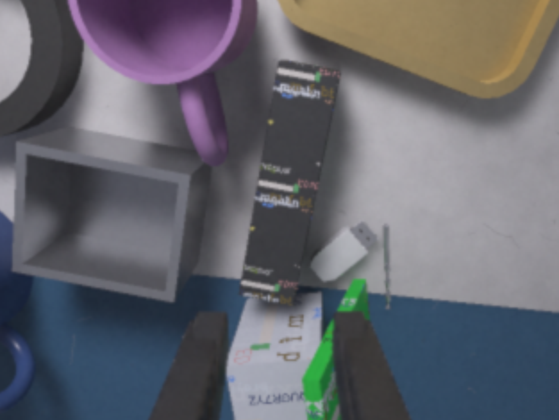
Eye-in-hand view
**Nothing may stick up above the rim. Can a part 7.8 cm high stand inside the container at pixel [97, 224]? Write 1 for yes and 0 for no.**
0

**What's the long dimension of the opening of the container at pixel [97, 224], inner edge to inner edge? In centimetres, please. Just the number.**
7.2

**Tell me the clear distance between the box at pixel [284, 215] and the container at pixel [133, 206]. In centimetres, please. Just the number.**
3.0

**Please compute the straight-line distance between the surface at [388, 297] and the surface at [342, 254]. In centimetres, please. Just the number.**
4.0

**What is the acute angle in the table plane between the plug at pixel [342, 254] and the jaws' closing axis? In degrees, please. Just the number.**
43

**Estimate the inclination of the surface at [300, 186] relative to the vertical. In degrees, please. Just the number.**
90

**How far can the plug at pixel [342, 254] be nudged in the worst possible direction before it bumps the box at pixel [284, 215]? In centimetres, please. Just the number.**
0.5

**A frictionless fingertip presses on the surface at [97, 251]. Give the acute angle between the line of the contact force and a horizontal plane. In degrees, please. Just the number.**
0

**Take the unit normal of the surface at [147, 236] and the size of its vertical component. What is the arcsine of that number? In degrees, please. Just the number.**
89

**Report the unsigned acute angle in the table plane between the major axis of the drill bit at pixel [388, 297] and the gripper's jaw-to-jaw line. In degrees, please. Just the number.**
85

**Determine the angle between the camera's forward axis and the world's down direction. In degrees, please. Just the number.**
17

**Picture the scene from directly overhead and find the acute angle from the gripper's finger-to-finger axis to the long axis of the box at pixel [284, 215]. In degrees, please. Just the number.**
80

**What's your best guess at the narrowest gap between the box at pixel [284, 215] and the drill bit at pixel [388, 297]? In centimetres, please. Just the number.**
4.1

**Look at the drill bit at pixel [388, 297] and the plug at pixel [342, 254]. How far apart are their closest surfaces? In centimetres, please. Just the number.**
0.4

